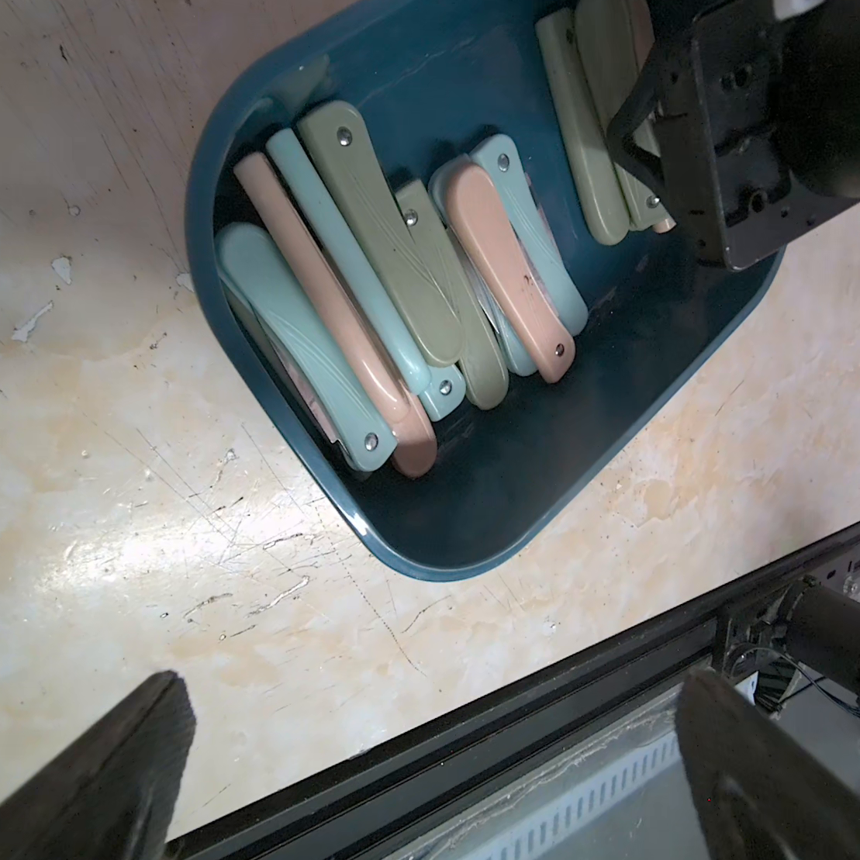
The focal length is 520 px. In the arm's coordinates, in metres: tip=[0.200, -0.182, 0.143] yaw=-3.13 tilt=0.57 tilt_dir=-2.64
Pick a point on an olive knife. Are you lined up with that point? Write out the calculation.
Olive knife: pixel (602, 84)
Going straight down, the gripper lands at: (261, 488)
Error right in the picture ≈ 0.150 m
Error up in the picture ≈ 0.154 m
Picture right, in the arm's axes = (cos(yaw), sin(yaw)) = (cos(-3.13), sin(-3.13)) = (-1.000, -0.012)
Picture up, in the arm's axes = (-sin(yaw), cos(yaw)) = (0.012, -1.000)
Move = error right × picture right + error up × picture up = 0.150 × (-1.000, -0.012) + 0.154 × (0.012, -1.000) = (-0.148, -0.156) m
Target = tip + move = (0.200, -0.182) + (-0.148, -0.156) = (0.052, -0.338) m
Length of the move = √((-0.148)² + (-0.156)²) = 0.215 m
Lined up (within 0.02 m)? 0.215 ≥ 0.02, so no
